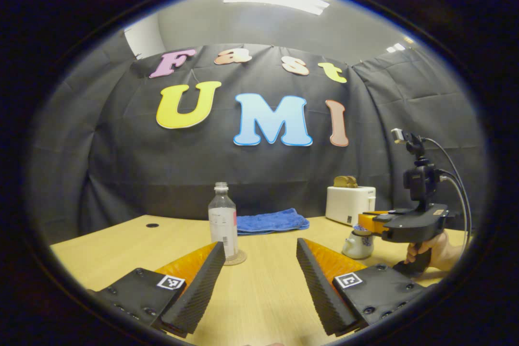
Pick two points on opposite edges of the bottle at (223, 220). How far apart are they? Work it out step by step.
Physical size: about 6.2 cm
Edges: (209, 222), (236, 220)
Size in pixels = sqrt((236 - 209)^2 + (222 - 220)^2) = 27 px
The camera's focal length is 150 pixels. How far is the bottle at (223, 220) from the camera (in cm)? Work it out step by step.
Distance from the camera = focal length * physical size / size in pixels = 150 * 6.2 / 27 = 34.4 cm
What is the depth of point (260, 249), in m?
0.417
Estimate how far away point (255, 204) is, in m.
0.712
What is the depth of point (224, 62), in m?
0.724
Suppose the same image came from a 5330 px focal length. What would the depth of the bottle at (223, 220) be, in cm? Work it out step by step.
Distance from the camera = focal length * physical size / size in pixels = 5330 * 6.2 / 27 = 1223.9 cm
